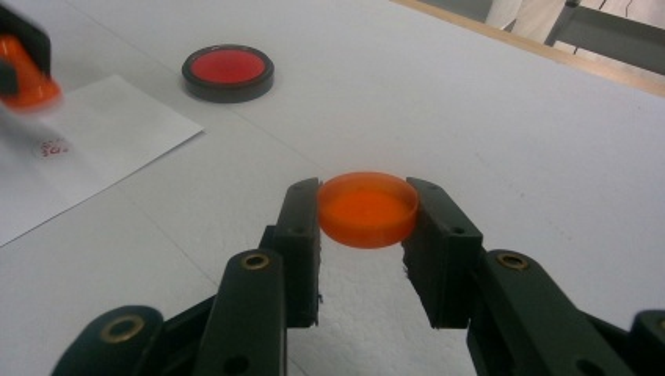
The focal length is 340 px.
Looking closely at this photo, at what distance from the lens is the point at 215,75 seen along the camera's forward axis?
0.251 meters

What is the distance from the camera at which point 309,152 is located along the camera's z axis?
220 mm

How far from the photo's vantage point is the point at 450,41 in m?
0.362

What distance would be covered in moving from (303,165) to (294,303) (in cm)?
14.5

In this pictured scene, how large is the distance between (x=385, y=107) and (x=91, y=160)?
0.198m

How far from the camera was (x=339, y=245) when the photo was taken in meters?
0.173

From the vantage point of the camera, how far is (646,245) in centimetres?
19.1

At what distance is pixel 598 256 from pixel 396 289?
11.6 centimetres

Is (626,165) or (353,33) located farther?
(353,33)

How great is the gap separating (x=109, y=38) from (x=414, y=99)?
10.74 inches

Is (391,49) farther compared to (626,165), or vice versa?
(391,49)

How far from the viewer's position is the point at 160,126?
224mm

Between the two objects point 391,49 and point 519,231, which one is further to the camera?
point 391,49

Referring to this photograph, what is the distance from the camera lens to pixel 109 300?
0.472ft

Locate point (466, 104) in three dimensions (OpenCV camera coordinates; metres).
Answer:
(0.110, -0.068, 0.278)

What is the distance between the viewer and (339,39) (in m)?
0.340

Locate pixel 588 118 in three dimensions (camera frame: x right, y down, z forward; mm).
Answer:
(212, -57, 279)
